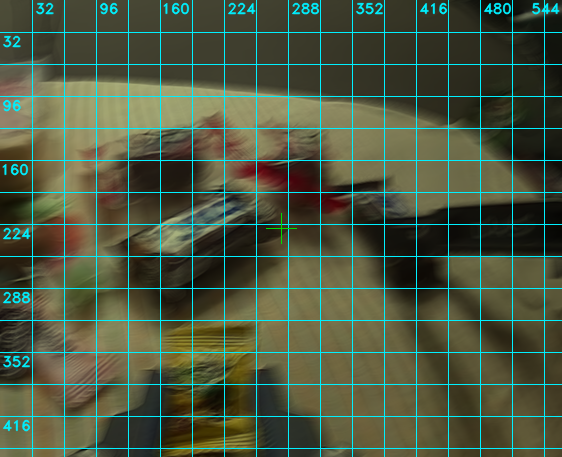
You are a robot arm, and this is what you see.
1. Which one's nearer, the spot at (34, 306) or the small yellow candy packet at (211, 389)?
The nearer one is the small yellow candy packet at (211, 389).
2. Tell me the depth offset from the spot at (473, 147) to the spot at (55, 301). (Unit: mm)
That's about -299 millimetres.
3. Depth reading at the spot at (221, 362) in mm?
Depth: 124 millimetres.
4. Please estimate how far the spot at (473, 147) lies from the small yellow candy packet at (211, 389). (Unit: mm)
About 436 millimetres.
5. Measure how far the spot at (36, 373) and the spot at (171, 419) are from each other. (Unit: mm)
~65 millimetres
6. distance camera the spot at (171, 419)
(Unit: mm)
107 millimetres or so.
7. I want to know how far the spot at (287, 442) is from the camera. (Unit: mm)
81 millimetres from the camera.
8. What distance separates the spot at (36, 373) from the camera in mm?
Close to 128 millimetres.
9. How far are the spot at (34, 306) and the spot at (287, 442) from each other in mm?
That's roughly 115 millimetres.
